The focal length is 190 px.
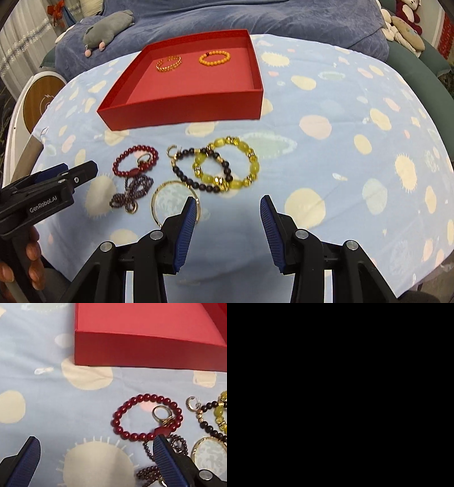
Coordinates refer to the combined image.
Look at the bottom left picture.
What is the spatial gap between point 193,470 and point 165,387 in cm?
13.3

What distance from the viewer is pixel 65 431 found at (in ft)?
0.54

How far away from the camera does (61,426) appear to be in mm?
165

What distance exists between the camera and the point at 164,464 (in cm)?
9.9

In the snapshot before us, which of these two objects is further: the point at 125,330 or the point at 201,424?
the point at 125,330

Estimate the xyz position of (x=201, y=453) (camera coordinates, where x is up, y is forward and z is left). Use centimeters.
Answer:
(-6.0, 17.6, -9.1)

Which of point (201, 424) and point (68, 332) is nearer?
point (201, 424)

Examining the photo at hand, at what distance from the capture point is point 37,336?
20.9 cm

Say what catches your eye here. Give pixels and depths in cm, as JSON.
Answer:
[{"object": "shallow red cardboard tray", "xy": [160, 358], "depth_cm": 19.9}, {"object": "planet-print cloth tabletop", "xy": [2, 358], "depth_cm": 18.6}]

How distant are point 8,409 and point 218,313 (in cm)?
34.2

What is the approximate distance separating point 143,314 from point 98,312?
67 millimetres

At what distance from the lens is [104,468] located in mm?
155

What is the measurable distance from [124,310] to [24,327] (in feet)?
0.47

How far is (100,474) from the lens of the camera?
0.497 feet

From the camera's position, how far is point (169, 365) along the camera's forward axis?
0.694ft

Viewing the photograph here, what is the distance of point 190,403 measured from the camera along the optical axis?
0.20 metres

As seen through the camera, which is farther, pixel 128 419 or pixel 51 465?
pixel 128 419

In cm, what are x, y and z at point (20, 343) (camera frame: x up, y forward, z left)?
(6.0, 20.0, 10.9)
